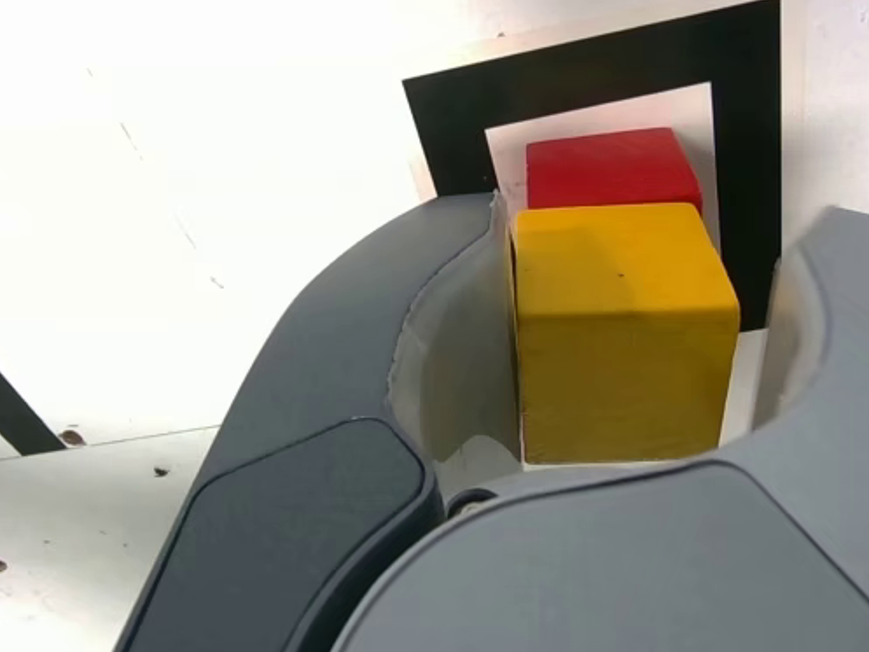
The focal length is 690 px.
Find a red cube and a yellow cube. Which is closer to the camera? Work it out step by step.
Red cube: pixel (621, 166), depth ≈ 17.0 cm
Yellow cube: pixel (665, 362), depth ≈ 12.2 cm
Depths: 12.2 < 17.0
Closer: yellow cube
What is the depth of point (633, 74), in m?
0.178
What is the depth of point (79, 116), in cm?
18.5
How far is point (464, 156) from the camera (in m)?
0.191
